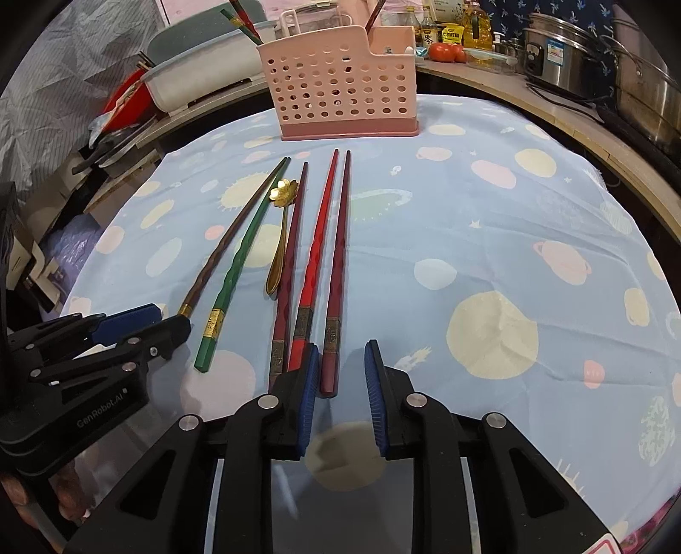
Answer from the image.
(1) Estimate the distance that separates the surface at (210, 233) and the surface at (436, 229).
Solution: ~18.4 centimeters
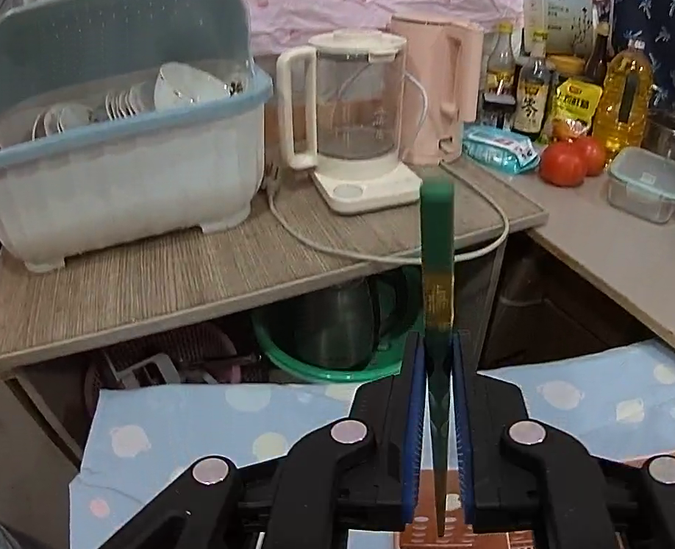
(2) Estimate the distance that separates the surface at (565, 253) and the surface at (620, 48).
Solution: ~78.3 centimeters
